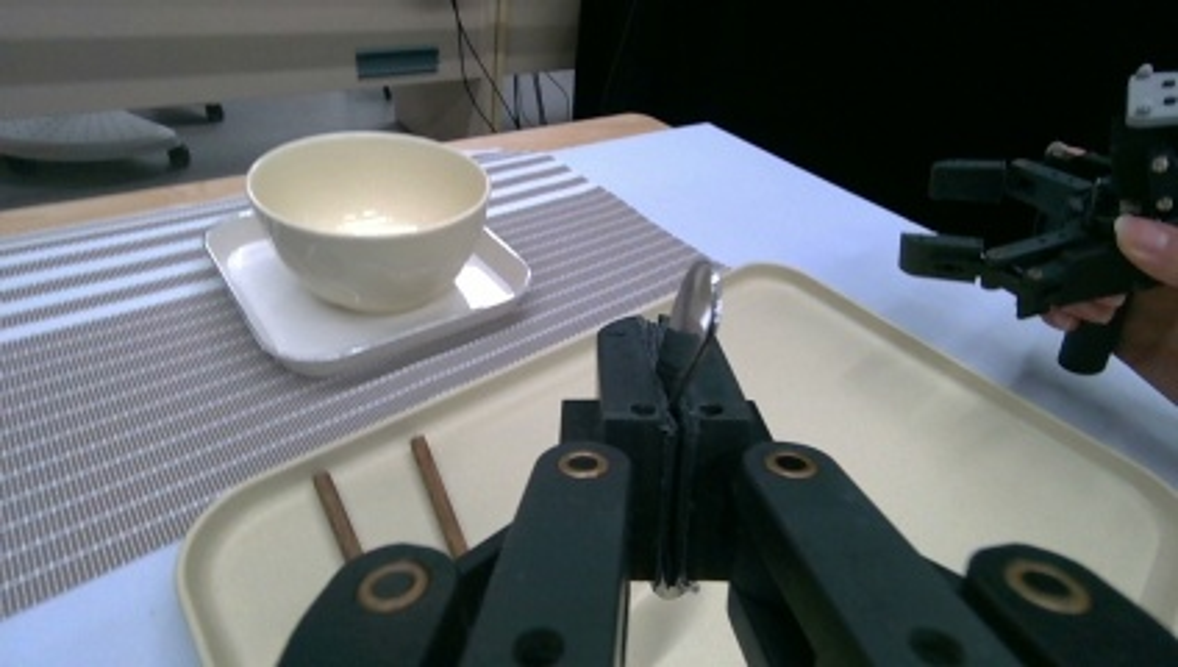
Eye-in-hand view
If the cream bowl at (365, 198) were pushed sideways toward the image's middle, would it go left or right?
right
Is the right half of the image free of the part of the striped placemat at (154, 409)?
yes
